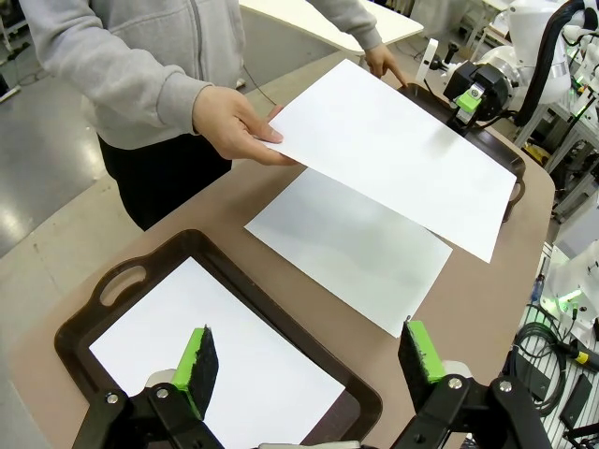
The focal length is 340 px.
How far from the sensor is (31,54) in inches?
89.02

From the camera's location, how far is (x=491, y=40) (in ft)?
11.11

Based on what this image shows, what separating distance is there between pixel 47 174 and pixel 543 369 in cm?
233.9

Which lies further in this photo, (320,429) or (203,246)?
(203,246)

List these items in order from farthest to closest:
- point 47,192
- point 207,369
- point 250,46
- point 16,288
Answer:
1. point 250,46
2. point 47,192
3. point 16,288
4. point 207,369

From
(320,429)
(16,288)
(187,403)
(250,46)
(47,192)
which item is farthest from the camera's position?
(250,46)

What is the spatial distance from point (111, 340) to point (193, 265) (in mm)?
168

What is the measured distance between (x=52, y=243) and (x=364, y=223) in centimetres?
152.0

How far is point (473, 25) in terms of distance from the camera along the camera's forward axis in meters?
3.67

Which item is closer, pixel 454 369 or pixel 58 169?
pixel 454 369

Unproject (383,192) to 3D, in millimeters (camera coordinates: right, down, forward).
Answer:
(99, -42, 387)

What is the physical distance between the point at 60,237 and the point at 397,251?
1.56m

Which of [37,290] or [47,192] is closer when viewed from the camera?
[37,290]

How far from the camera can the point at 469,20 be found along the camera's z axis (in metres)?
3.77

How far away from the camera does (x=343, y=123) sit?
416 mm

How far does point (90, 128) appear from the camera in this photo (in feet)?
5.86

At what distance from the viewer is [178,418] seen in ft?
0.27

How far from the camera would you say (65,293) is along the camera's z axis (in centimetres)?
123.5

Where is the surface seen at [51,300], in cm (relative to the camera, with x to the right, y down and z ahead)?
(-109.9, 32.5, 120.2)

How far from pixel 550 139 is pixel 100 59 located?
109.31 inches

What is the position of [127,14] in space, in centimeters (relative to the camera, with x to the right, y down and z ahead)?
(-25.4, -31.8, 38.7)

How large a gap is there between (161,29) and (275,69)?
6.784 feet

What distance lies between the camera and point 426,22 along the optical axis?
127.91 inches
